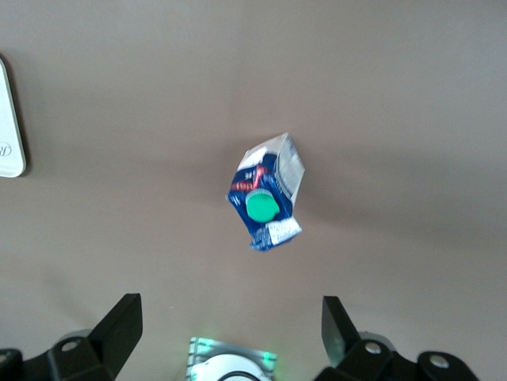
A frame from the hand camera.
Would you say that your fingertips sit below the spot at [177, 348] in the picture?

No

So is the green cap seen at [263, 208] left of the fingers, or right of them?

Right

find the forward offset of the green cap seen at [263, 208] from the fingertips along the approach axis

16.3 centimetres

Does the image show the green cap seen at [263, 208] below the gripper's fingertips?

No

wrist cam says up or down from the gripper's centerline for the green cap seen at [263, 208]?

Up

